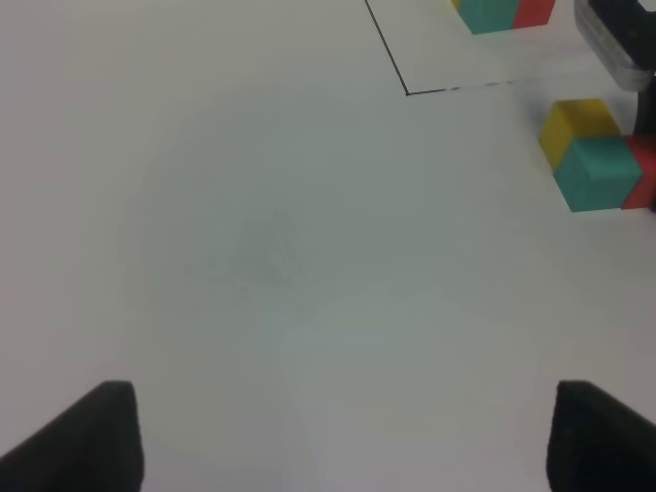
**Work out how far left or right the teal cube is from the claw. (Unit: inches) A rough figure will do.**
7 right

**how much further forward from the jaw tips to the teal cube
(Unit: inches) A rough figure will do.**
13

